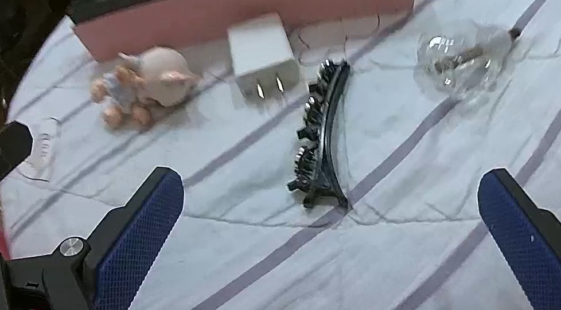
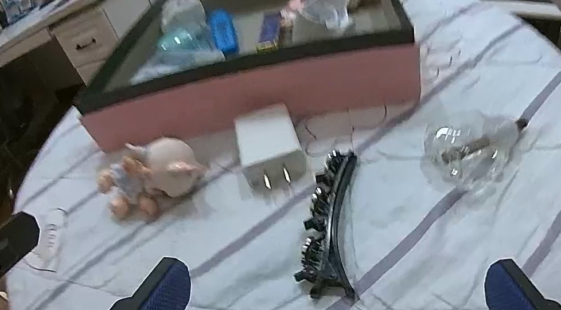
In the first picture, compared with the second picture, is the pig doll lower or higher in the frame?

Higher.

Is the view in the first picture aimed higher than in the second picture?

No.

